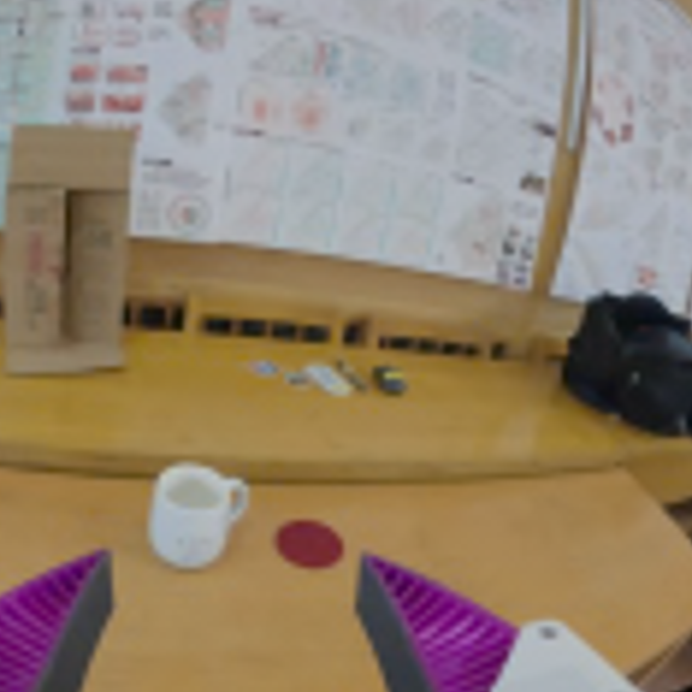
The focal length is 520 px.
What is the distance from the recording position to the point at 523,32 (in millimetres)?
1070

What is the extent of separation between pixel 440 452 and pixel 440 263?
0.549m

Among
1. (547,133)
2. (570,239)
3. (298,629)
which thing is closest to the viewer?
(298,629)

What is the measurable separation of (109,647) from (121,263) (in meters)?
0.656

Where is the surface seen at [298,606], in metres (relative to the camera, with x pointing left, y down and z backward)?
(0.043, 0.293, -0.532)

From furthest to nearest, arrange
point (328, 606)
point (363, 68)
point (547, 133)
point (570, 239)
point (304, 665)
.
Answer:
1. point (570, 239)
2. point (547, 133)
3. point (363, 68)
4. point (328, 606)
5. point (304, 665)

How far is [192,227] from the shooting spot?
1.015 metres

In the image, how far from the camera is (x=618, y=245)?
55.93 inches

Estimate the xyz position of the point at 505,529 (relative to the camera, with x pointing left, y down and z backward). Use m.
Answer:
(-0.264, 0.281, -0.757)

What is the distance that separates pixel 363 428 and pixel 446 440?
15.2 centimetres

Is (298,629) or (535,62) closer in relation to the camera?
(298,629)

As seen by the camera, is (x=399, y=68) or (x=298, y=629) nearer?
(x=298, y=629)

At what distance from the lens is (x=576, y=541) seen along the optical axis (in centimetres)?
76.6

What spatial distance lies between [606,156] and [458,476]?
1051 mm

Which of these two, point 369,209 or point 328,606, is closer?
point 328,606

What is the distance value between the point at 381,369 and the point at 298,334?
0.258 metres

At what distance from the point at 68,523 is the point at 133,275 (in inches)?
24.64

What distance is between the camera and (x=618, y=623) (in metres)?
0.594

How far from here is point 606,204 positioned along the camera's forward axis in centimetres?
134.3

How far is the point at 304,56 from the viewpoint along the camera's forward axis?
0.951m

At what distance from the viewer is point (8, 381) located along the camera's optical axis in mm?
702

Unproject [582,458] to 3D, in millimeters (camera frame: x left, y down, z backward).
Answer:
(-500, 220, -972)

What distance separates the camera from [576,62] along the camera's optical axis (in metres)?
1.145
